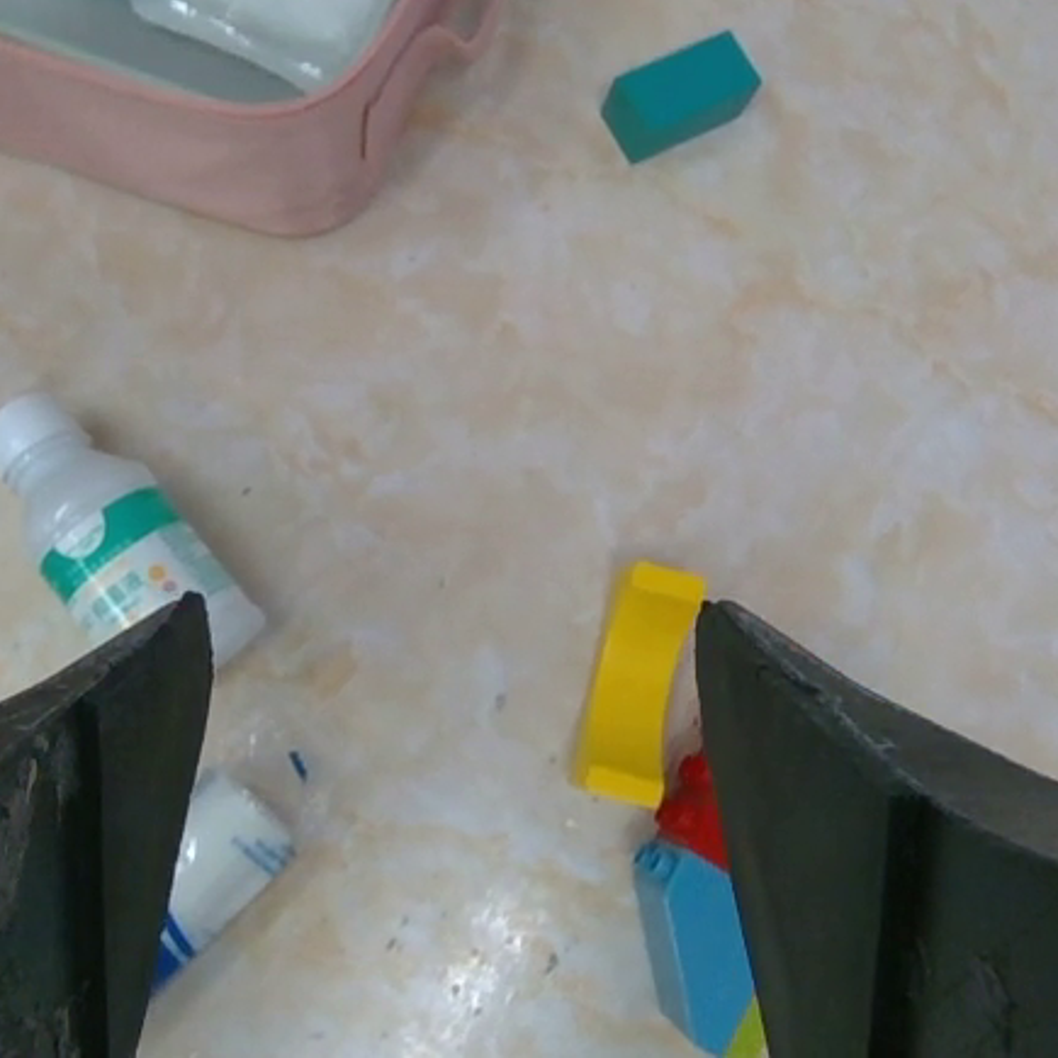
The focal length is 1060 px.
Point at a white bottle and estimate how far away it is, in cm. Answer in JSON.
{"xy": [125, 558], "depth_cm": 30.3}
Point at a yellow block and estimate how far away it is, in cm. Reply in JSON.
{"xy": [618, 760], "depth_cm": 33.5}
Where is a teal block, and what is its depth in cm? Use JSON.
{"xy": [682, 96], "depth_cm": 37.9}
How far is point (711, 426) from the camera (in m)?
0.382
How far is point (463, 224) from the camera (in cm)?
38.5
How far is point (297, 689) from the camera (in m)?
0.345
